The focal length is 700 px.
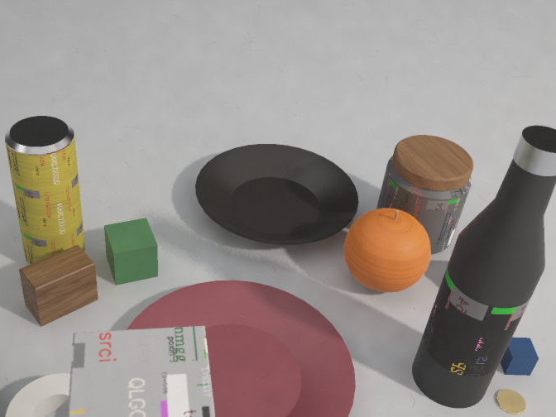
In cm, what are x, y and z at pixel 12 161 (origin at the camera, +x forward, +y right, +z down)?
(54.2, -20.8, -3.7)

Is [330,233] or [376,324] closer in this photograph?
[376,324]

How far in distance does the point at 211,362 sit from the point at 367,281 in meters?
0.155

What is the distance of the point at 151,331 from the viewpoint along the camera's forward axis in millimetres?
301

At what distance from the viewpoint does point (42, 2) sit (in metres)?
1.040

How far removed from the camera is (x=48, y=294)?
0.551m

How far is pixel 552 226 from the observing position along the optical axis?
742mm

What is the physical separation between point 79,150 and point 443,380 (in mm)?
454

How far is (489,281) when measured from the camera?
466 millimetres

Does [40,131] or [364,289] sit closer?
[40,131]

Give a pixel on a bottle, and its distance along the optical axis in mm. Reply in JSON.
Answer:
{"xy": [491, 276], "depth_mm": 464}

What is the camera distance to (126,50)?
94.9 centimetres

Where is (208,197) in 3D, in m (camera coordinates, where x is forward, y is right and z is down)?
(0.694, -0.069, -0.011)

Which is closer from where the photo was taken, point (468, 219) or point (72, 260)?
point (72, 260)

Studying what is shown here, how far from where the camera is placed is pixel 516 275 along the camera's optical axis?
46.1 cm

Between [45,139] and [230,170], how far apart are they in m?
0.238

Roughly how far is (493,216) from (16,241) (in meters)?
0.424

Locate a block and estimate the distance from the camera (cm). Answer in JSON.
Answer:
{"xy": [131, 251], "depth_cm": 59.3}

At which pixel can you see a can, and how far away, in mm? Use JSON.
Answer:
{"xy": [45, 185], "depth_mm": 551}

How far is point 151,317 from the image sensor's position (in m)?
0.569
